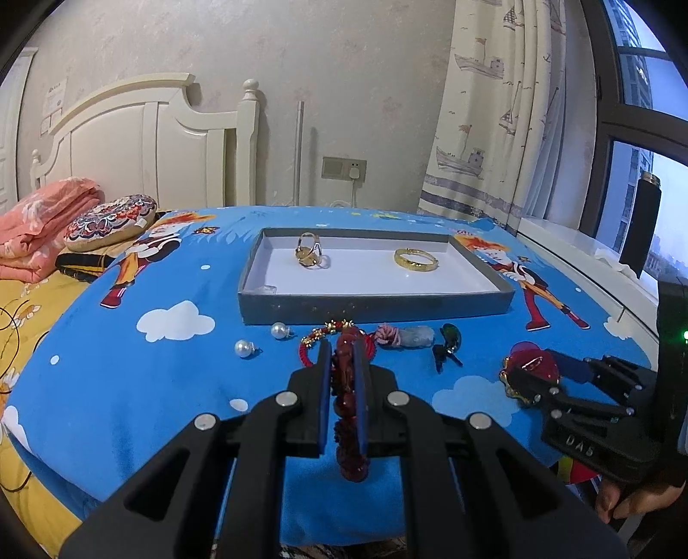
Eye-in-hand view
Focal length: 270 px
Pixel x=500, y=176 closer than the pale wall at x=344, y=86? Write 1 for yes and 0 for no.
1
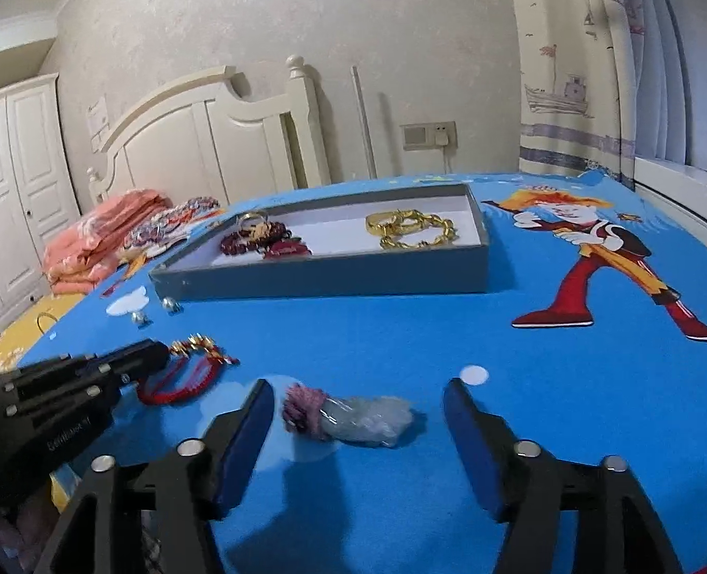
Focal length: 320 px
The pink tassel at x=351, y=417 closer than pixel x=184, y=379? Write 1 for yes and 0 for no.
1
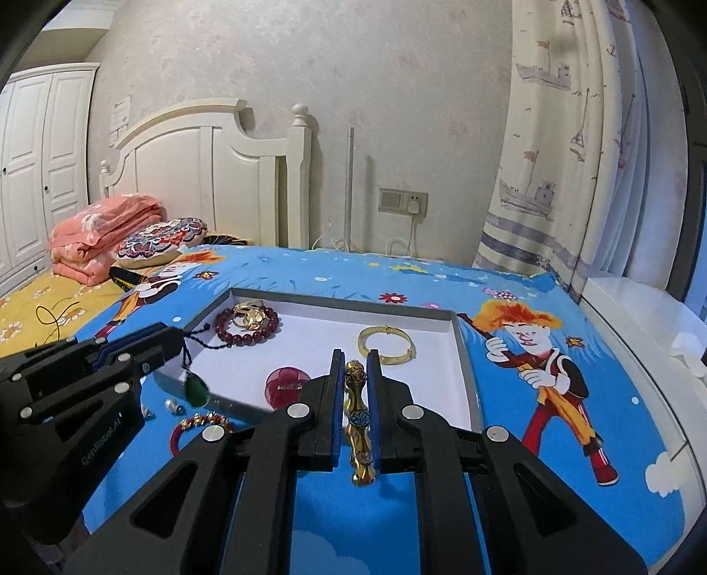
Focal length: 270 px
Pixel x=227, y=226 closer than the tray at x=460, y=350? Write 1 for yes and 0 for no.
0
